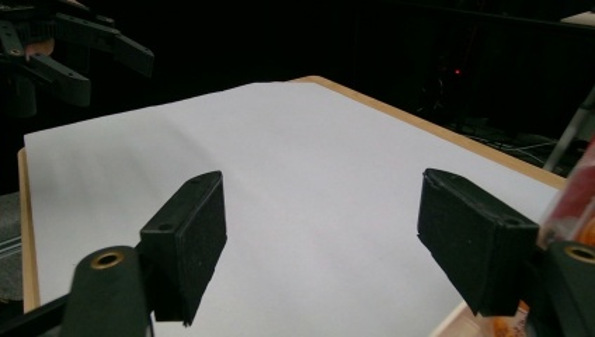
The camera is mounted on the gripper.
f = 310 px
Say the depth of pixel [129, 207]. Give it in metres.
It's roughly 0.329 metres from the lens.
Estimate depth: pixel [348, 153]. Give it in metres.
That's 0.427 metres.
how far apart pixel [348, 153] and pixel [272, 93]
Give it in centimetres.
About 24.7 centimetres, straight-line.
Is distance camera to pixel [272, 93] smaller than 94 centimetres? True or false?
true
